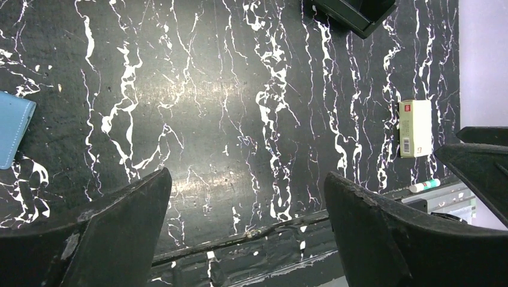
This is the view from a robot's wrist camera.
The distance from the fingertips to the card holder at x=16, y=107 is 27.8 cm.
